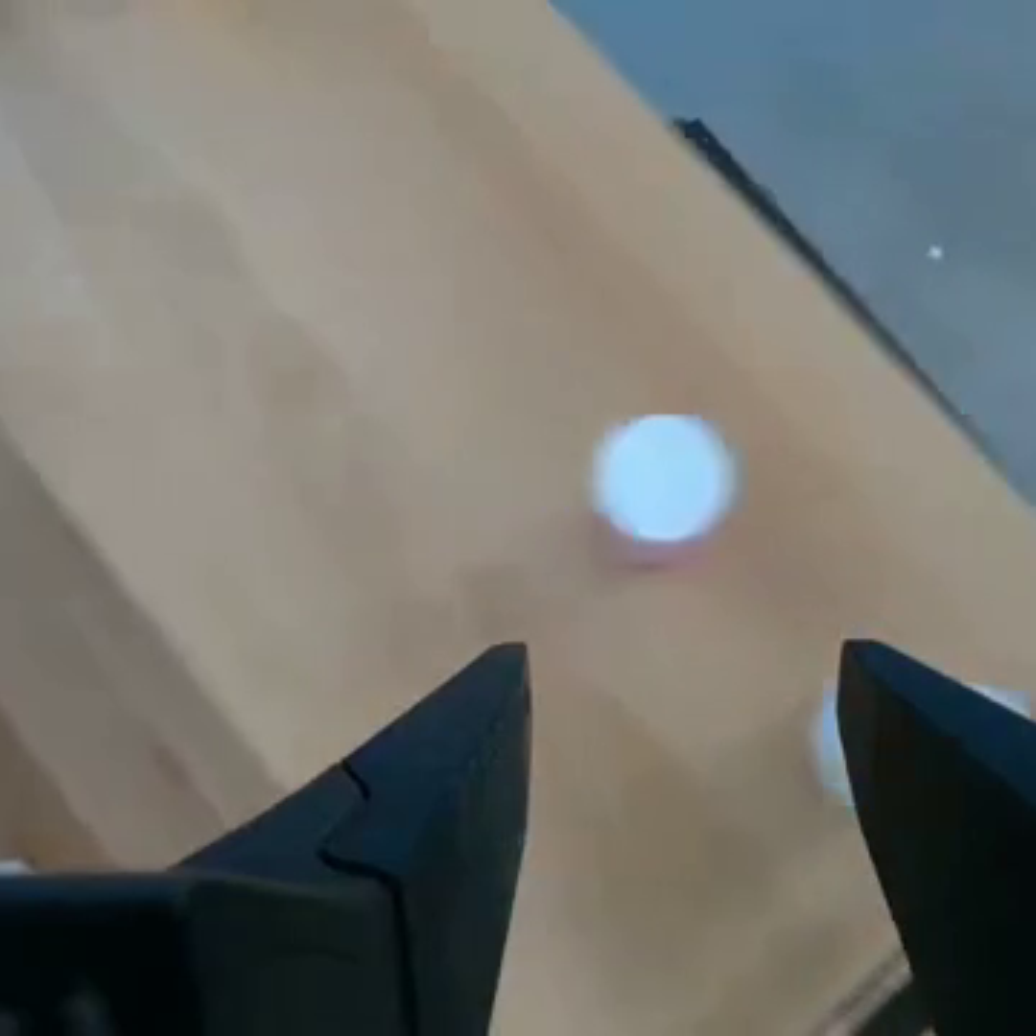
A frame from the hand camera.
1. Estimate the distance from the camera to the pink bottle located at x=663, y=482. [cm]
~18.6 centimeters.
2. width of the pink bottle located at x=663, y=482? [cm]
~2.8 centimeters.
